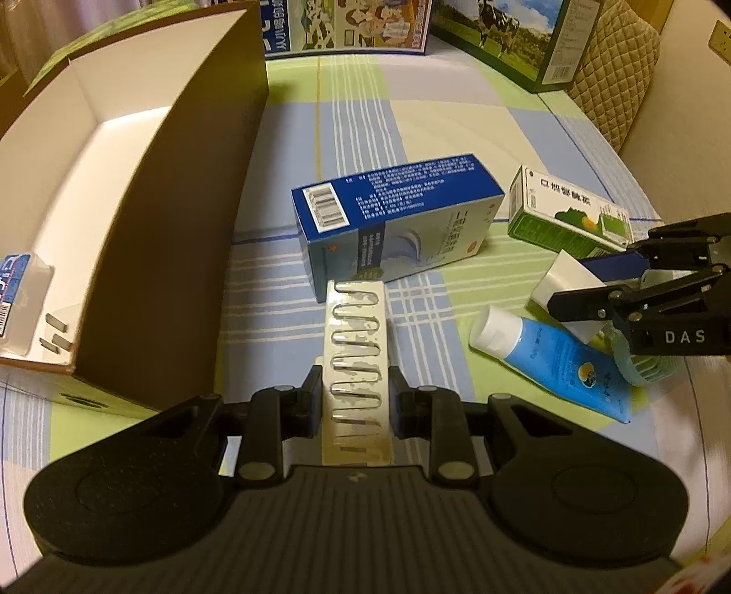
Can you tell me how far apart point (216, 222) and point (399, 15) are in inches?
14.65

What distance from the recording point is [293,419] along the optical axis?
3.96 inches

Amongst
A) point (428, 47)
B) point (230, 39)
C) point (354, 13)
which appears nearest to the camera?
point (230, 39)

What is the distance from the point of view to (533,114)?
0.34 m

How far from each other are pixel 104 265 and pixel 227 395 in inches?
4.70

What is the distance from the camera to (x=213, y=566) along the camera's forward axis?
1.37 inches

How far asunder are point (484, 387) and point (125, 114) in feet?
1.58

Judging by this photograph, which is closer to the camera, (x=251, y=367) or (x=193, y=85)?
(x=193, y=85)

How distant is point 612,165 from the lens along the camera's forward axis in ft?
1.03

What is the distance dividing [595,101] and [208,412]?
86.9 centimetres

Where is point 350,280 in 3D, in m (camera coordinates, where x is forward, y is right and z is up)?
(0.202, -0.005, 0.006)

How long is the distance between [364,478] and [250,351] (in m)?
0.15

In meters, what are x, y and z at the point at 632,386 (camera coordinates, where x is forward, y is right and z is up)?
(0.185, 0.204, -0.071)

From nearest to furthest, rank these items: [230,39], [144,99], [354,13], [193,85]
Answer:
[193,85] < [230,39] < [144,99] < [354,13]

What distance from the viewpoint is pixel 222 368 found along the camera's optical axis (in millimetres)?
192

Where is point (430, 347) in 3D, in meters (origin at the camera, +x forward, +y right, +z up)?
(0.204, 0.044, -0.034)

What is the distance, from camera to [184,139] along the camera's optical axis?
0.14 metres

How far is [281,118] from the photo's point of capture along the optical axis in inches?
12.07

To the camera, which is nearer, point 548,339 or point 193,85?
point 193,85

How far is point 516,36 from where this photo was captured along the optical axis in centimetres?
32.7

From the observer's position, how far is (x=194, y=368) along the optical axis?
0.525 feet

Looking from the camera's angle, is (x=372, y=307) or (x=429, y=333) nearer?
(x=372, y=307)

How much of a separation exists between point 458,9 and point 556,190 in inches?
14.67
